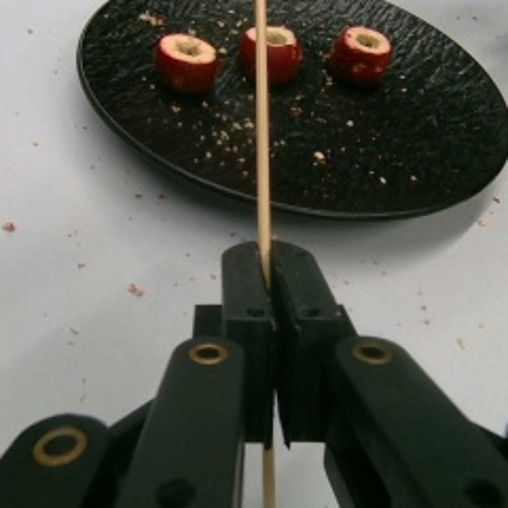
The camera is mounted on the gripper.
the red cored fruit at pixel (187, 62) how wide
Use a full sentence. Measured across, the red cored fruit at pixel (187, 62) comes to 2.8 centimeters.
